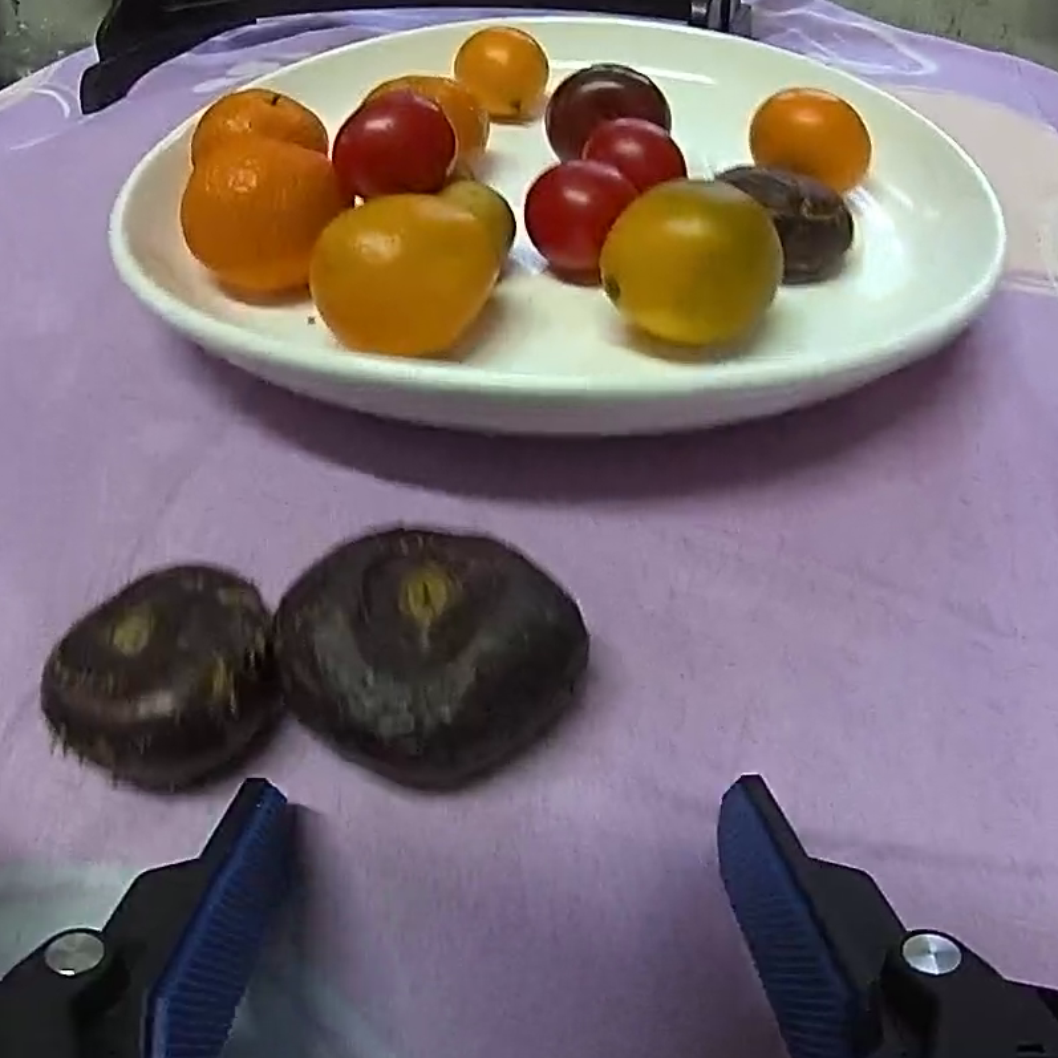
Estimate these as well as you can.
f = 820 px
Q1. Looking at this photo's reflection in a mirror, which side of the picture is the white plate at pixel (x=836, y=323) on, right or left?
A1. Left.

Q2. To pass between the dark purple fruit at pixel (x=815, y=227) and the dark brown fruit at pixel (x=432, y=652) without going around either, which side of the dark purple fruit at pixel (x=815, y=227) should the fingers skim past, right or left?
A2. Left.

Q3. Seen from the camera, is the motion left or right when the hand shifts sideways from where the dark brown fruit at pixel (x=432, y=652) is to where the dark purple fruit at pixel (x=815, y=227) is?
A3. Right.

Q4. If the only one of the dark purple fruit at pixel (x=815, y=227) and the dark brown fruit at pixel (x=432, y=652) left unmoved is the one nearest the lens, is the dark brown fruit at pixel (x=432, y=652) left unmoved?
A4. Yes.

